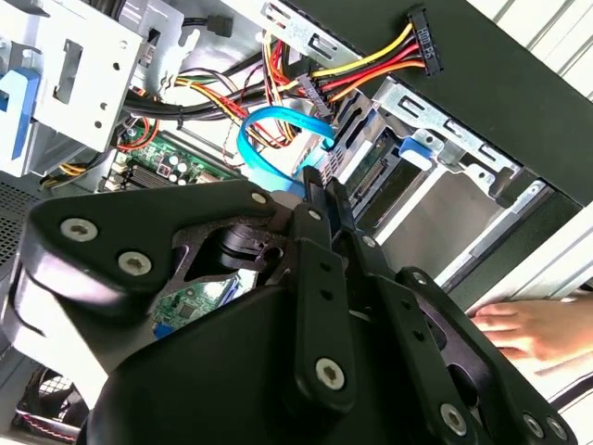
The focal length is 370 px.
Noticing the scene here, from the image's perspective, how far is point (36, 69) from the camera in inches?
6.31

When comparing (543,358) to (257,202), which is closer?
(257,202)

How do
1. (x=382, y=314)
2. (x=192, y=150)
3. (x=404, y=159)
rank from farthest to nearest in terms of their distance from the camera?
(x=192, y=150)
(x=404, y=159)
(x=382, y=314)

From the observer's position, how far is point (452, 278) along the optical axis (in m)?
0.210

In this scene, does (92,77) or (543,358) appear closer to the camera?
(92,77)

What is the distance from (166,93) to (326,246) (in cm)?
21.3

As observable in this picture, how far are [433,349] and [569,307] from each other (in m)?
0.456

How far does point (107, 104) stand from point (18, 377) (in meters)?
0.312

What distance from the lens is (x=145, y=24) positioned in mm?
241

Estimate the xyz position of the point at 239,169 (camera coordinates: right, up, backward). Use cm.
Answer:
(-5.3, 4.9, -34.7)

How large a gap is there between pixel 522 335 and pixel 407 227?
0.221 m

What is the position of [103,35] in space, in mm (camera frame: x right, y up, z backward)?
(-81, 78, -153)

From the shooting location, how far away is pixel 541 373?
43.8 cm

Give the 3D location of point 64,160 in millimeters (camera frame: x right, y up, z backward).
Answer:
(-137, 35, -215)

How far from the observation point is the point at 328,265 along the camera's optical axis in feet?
0.314

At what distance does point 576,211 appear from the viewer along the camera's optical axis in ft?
0.593

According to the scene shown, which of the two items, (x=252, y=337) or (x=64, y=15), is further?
(x=64, y=15)

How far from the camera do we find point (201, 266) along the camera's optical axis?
0.357 ft

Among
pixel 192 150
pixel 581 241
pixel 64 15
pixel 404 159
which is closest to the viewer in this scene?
pixel 64 15

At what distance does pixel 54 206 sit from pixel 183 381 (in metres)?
0.043

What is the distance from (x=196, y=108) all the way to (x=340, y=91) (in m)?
0.158

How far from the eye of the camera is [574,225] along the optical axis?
1.270 ft

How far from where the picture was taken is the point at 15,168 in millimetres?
184
